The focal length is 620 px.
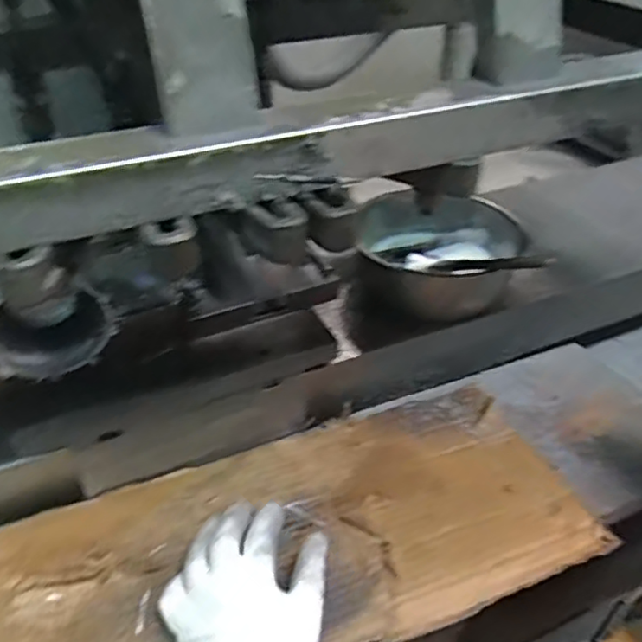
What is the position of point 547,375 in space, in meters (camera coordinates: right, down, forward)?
(0.244, 0.059, 0.669)

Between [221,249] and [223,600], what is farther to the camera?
[221,249]

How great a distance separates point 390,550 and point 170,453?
216 mm

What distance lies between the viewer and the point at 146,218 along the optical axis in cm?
36.4

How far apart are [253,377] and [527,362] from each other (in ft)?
1.033

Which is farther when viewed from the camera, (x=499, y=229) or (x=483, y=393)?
(x=499, y=229)

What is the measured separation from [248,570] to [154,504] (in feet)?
0.446

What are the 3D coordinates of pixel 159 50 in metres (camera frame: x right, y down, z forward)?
(-0.091, -0.152, 0.349)

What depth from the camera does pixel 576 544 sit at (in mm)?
499

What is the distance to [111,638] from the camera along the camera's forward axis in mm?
448

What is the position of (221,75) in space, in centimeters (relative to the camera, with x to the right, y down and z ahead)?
(-5.8, -14.2, 36.0)

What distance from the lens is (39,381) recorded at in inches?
19.70

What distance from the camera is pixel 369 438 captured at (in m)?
0.597

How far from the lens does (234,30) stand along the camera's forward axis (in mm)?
359

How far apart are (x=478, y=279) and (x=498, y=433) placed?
15.1 cm

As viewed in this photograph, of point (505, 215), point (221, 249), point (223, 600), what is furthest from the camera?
point (505, 215)

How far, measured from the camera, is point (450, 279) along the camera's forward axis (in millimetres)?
618

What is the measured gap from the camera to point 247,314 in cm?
59.9

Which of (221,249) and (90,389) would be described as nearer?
(90,389)

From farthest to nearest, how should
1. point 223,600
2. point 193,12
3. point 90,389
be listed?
point 90,389
point 223,600
point 193,12

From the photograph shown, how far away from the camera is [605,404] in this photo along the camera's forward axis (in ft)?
2.114

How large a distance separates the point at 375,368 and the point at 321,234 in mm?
298

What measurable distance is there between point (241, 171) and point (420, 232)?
0.402 m
